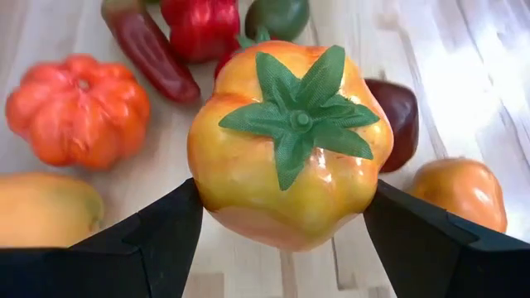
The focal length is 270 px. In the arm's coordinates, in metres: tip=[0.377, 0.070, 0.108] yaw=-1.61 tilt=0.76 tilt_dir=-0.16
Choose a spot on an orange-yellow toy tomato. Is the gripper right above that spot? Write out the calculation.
Orange-yellow toy tomato: at (285, 149)
Where the gripper would land: (289, 192)
Offset right in the picture ≈ -0.008 m
Offset up in the picture ≈ 0.005 m
Picture right, in the arm's axes = (cos(yaw), sin(yaw)) = (cos(-1.61), sin(-1.61)) = (-0.039, -0.999)
Picture up, in the arm's axes = (-sin(yaw), cos(yaw)) = (0.999, -0.039)
Move = offset right × picture right + offset up × picture up = -0.008 × (-0.039, -0.999) + 0.005 × (0.999, -0.039) = (0.005, 0.008) m
Target = tip + move = (0.377, 0.070) + (0.005, 0.008) = (0.382, 0.078) m
Length of the move = √(0.005² + 0.008²) = 0.009 m
Lined up (within 0.02 m)? 0.009 < 0.02, so yes
